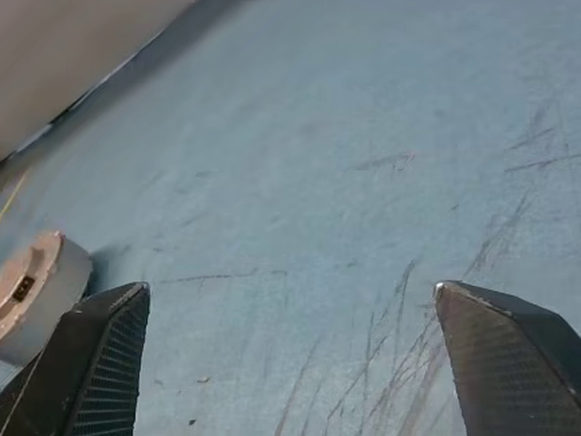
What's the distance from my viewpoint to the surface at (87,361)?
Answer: about 69 millimeters
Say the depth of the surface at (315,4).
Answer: about 395 millimeters
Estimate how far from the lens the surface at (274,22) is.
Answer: about 429 millimeters
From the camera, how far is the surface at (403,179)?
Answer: about 223 millimeters
